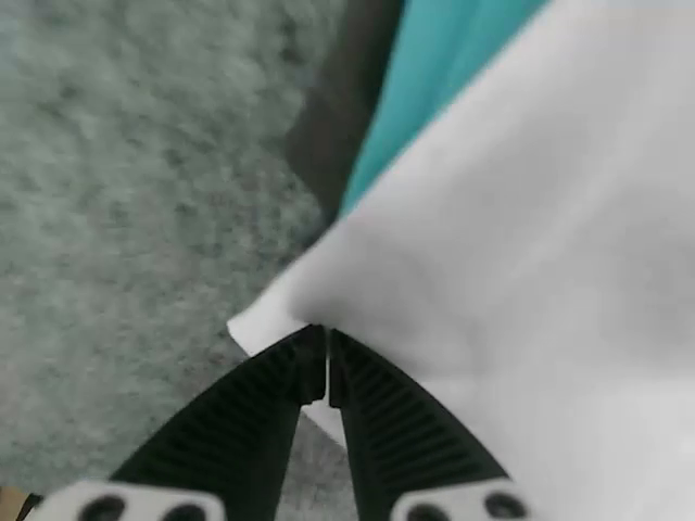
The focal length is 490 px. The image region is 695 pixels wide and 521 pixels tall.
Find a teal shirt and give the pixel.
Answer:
(444,75)

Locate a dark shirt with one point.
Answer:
(348, 99)

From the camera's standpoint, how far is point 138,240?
0.147 metres

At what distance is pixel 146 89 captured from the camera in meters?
0.123

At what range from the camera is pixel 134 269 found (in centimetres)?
15.3

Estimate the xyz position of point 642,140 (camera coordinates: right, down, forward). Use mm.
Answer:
(68, -29, 118)

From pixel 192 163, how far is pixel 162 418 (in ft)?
0.349

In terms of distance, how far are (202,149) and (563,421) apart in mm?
140

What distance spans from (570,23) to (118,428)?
0.201m

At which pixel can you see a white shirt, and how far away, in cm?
(543, 272), 13.8 cm

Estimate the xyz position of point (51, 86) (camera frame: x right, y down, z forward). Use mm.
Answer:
(-78, -45, 125)

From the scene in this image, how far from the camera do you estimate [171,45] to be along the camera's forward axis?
11.7cm

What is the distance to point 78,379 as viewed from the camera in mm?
181

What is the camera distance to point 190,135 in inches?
5.05

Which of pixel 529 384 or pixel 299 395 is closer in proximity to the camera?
pixel 299 395

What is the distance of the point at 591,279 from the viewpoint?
0.139 meters

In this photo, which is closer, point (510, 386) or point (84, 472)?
point (510, 386)

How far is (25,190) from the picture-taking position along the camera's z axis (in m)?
0.143

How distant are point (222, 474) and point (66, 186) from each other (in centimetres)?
10.1

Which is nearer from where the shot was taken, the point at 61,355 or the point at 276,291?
the point at 276,291
